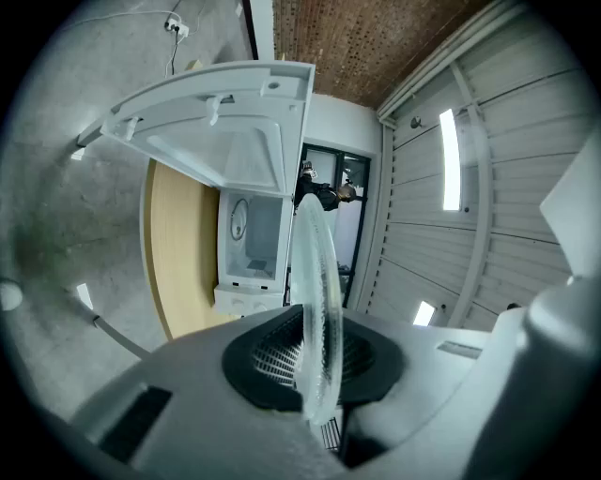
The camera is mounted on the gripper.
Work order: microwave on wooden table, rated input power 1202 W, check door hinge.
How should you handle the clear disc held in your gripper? Grip it firmly but gently by its rim and keep it from knocking against anything hard.
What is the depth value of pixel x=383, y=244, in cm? Close to 284 centimeters.
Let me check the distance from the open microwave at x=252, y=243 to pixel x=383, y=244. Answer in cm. Close to 293 centimeters.
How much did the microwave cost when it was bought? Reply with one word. Unknown
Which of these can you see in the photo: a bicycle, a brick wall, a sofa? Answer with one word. Wall
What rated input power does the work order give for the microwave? 1202 W
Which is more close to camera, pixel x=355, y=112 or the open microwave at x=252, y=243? Pretty sure it's the open microwave at x=252, y=243.
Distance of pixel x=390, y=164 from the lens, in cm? Close to 263 centimeters.
